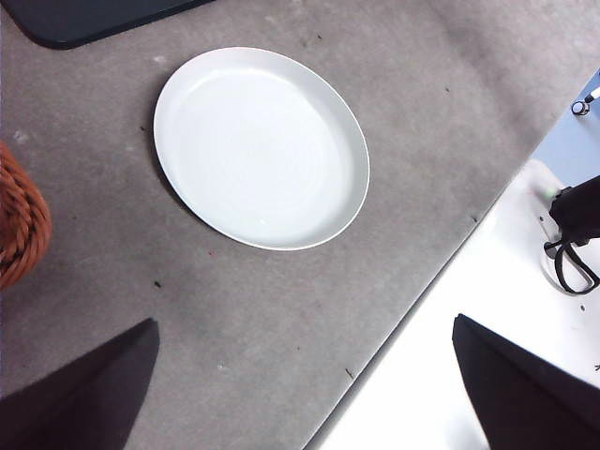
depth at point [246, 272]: 325 millimetres
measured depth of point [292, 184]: 365 millimetres
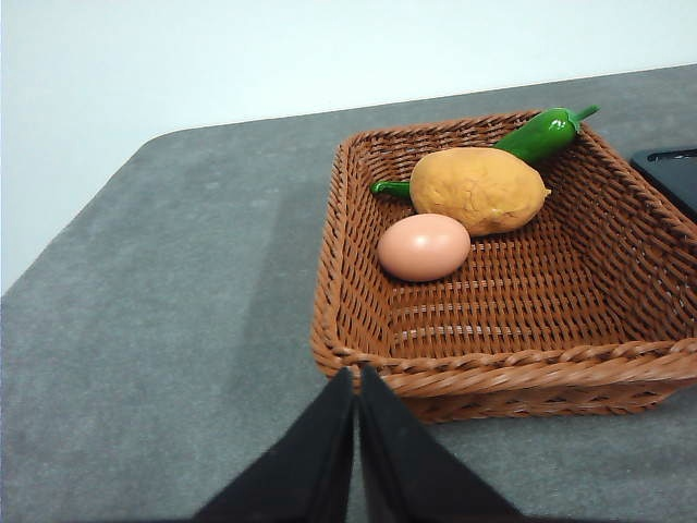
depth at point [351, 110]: 699 millimetres
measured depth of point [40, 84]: 665 millimetres
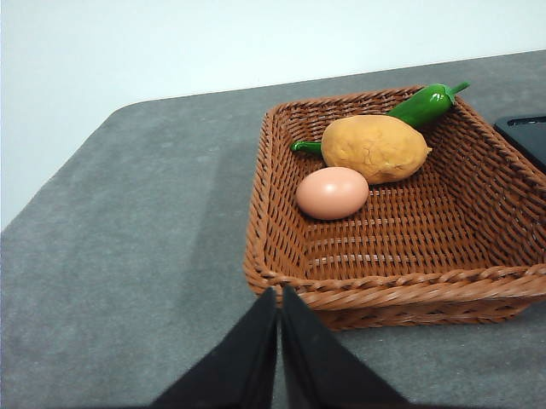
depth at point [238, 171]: 441 millimetres
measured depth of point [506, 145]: 292 millimetres
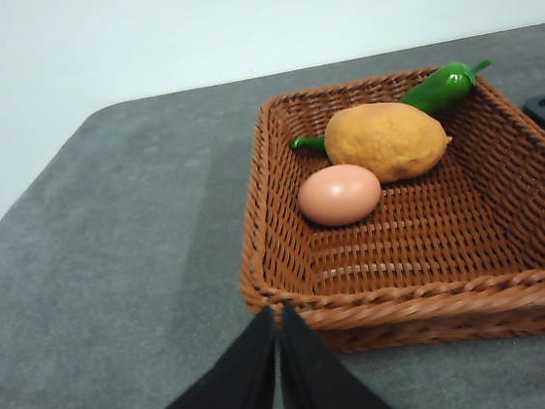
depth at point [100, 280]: 338 millimetres
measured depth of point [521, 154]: 291 millimetres
